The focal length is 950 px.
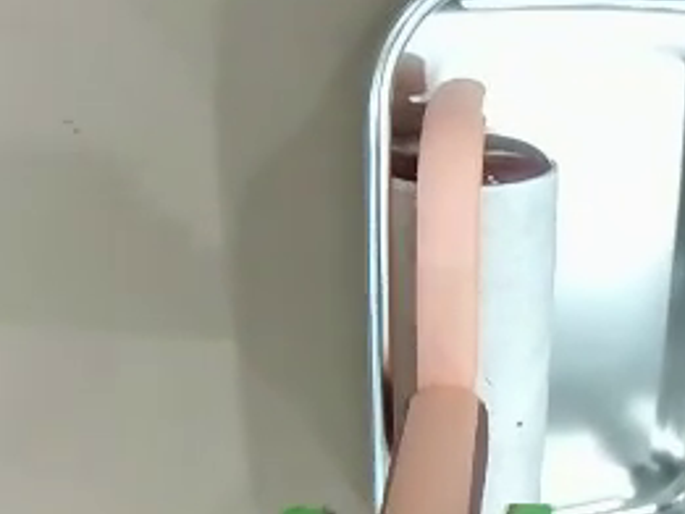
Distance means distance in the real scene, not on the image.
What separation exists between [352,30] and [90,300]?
0.095 meters

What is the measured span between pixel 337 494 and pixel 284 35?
0.430 feet

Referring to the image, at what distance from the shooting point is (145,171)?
0.233 m

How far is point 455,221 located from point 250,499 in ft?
0.411

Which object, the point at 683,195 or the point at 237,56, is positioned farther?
the point at 683,195

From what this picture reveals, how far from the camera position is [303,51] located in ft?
0.755

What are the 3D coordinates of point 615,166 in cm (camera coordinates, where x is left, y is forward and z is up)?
(-7.4, 25.3, 2.5)

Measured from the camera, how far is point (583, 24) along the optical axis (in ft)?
0.778

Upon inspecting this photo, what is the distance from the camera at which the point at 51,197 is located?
23.1 cm

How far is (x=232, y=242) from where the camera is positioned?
24.3 cm

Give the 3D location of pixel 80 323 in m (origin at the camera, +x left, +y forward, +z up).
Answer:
(0.069, 0.243, -0.017)

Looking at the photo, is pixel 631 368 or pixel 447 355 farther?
pixel 631 368

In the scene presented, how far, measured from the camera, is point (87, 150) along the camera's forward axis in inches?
9.03

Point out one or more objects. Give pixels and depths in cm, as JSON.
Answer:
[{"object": "pink handle", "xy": [442, 295], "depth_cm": 18.4}]

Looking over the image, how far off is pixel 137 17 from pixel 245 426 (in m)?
0.113

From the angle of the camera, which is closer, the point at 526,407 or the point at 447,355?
the point at 447,355

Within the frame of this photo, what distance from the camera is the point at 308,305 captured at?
0.827 ft

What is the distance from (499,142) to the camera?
8.66 inches
